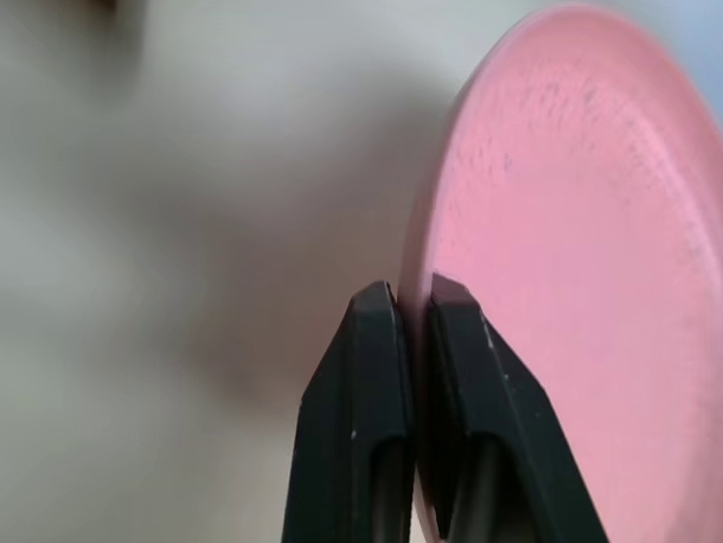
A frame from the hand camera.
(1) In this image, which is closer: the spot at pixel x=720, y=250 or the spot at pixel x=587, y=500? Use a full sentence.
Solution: When the spot at pixel x=720, y=250 and the spot at pixel x=587, y=500 are compared by distance to the camera, the closer is the spot at pixel x=587, y=500.
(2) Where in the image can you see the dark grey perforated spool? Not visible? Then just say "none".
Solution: none
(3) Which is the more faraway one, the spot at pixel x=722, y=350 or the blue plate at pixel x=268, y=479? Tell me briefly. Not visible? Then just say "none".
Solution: none
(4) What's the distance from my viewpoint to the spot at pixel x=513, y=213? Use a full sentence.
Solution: The camera is separated from the spot at pixel x=513, y=213 by 5.3 in.
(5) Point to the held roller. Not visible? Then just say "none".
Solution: none
